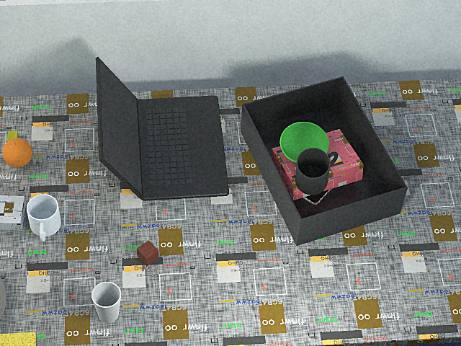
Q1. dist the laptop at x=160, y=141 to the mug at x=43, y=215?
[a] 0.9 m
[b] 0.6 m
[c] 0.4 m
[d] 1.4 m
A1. [c] 0.4 m

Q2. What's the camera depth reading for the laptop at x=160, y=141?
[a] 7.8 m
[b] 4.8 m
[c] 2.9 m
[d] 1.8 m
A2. [c] 2.9 m

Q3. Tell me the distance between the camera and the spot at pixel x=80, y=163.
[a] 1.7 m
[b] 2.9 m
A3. [b] 2.9 m

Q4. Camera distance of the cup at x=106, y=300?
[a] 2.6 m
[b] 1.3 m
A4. [a] 2.6 m

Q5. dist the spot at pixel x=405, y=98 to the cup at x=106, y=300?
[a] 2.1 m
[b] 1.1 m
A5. [b] 1.1 m

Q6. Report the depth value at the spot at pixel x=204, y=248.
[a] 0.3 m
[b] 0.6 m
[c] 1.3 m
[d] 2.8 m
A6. [d] 2.8 m

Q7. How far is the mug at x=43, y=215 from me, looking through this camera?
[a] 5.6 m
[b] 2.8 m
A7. [b] 2.8 m

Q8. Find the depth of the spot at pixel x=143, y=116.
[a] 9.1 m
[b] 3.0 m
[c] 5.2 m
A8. [b] 3.0 m

